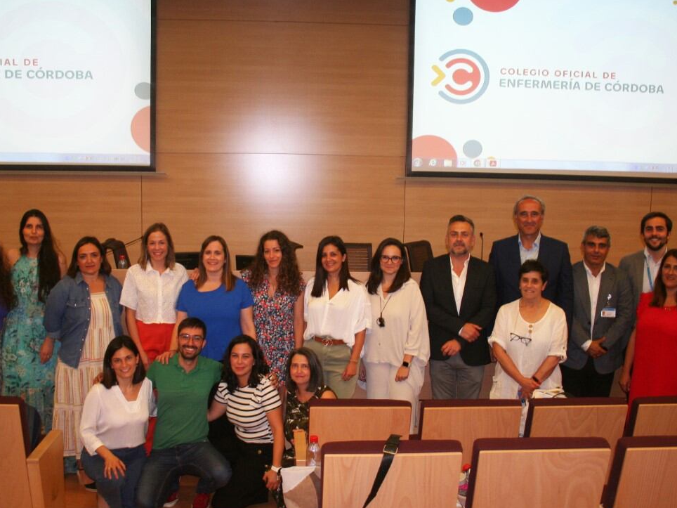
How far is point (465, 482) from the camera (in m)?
2.176
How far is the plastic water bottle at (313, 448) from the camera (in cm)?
229.5
